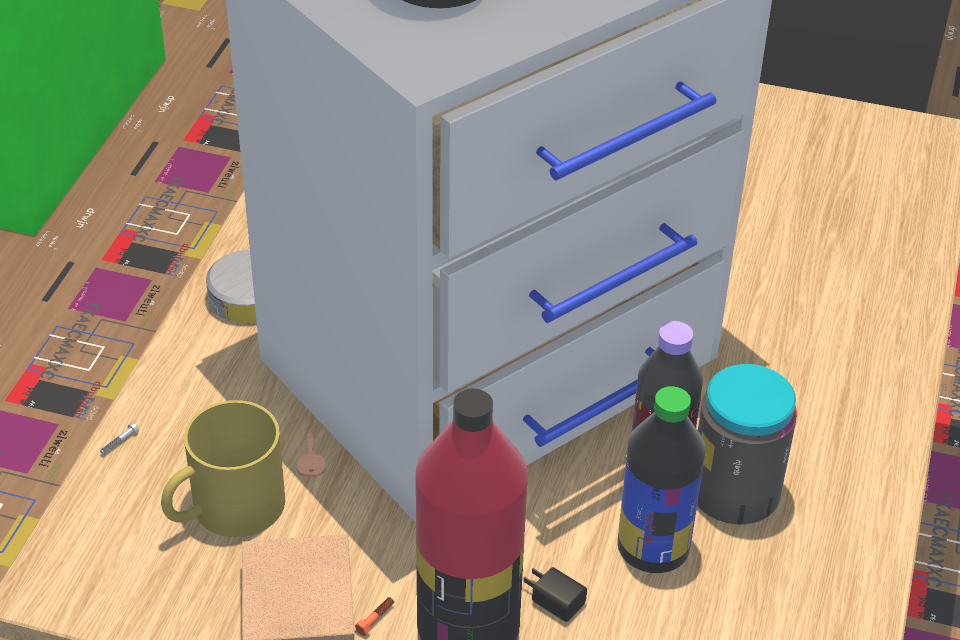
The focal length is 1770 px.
Distance (the bottle at (661, 486), the bolt at (373, 617)): 1 foot
deeper of the spot at pixel (447, 491) and the bolt at (373, 617): the bolt at (373, 617)
the bottle at (661, 486) observed depth: 5 feet
the spot at pixel (225, 626) distance from the spot at pixel (892, 593): 2 feet
farther target (the mug at (231, 489), the spot at pixel (462, 471)): the mug at (231, 489)
d(the mug at (231, 489), the spot at pixel (447, 491)): 1 foot
spatial distance the spot at pixel (643, 608) to the spot at pixel (462, 471): 1 foot
the spot at pixel (643, 608) depth: 5 feet
